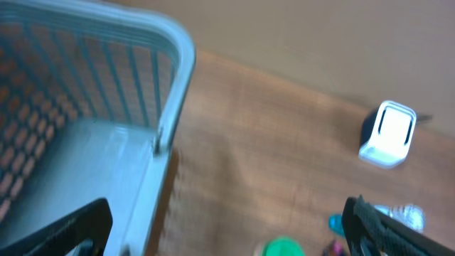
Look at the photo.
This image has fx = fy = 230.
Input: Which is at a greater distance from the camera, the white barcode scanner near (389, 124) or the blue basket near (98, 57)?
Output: The white barcode scanner is further away.
